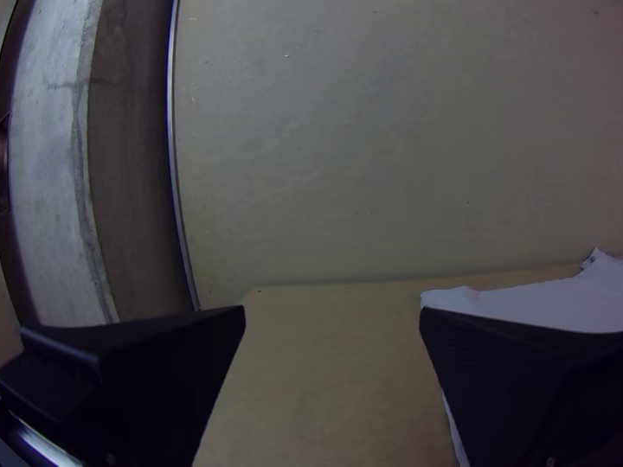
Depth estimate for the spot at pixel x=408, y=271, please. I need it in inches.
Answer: 22.1
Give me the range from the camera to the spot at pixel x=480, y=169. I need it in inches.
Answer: 19.6
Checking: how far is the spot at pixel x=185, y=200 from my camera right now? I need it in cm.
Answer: 62.1
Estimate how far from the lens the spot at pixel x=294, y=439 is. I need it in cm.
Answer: 20.1
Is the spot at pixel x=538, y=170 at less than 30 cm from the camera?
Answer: No
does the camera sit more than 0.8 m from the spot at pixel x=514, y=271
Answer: No
